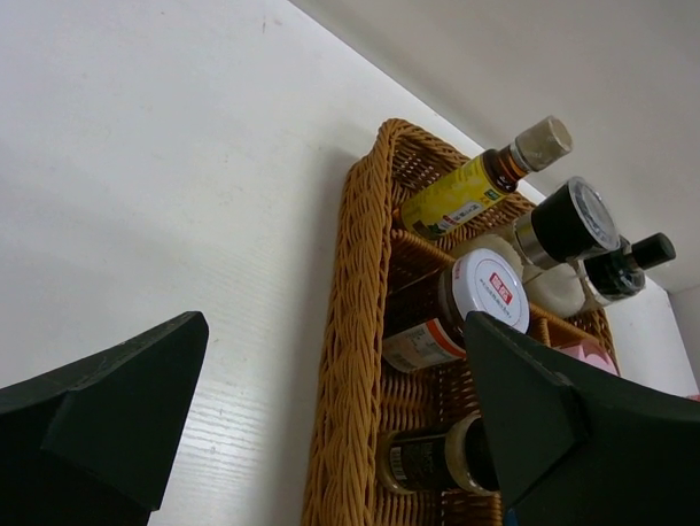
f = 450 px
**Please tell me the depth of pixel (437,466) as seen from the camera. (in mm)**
The camera is separated from pixel (437,466) by 241mm.

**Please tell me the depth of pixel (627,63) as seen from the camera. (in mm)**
The range from the camera to pixel (627,63) is 499mm.

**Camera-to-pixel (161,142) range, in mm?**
Pixel (161,142) lies at roughly 300mm from the camera.

